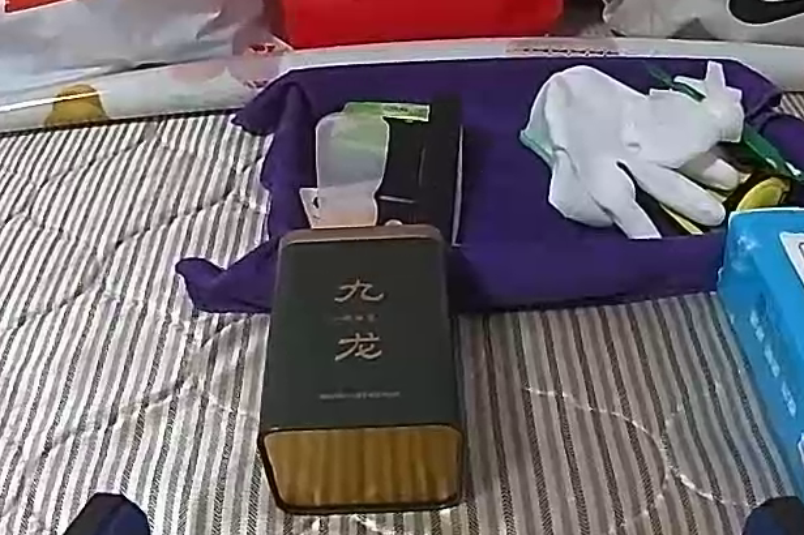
1. Is the dark box located at (362, 371) narrow enough to fit between fingers that open to 10 cm? Yes or no?
Yes.
2. Answer up or down. In the frame, which way is the dark box located at (362, 371) from the purple cloth located at (521, 253)?
down
3. hey, in this photo is the dark box located at (362, 371) on the left or right side of the purple cloth located at (521, 253)?
left
